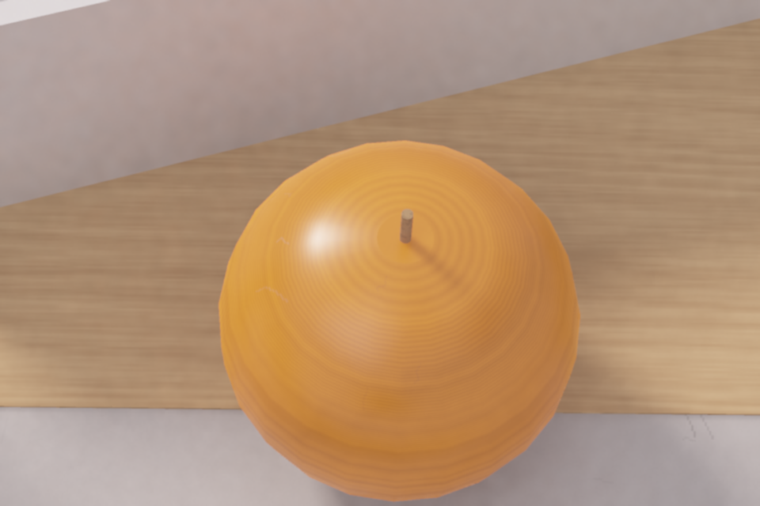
Can you tell how far the spot at column 512, row 433 is from the camera (millimeters)? Digits only.
318
The spot at column 244, row 365 and the spot at column 68, row 149: which of them is farther from the lens?
spot at column 68, row 149
does the spot at column 283, row 430 exceed 800 mm in distance from the camera
No
Using depth, how far is the spot at column 68, row 149 from the spot at column 512, row 433 (millimeters)? Digits only.
147
